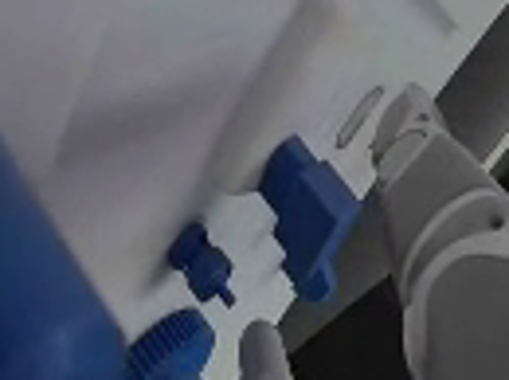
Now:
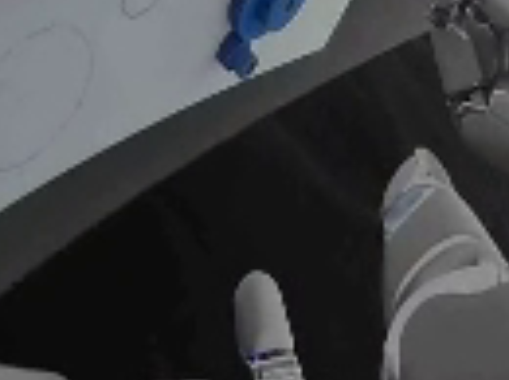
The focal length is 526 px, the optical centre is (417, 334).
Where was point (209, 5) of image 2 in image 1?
out of view
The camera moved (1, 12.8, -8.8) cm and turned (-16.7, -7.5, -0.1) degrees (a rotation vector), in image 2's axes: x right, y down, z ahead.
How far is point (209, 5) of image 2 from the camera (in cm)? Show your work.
Same point in image 1: out of view, so can't triangulate
Depth by eye ≈ 24.8 cm
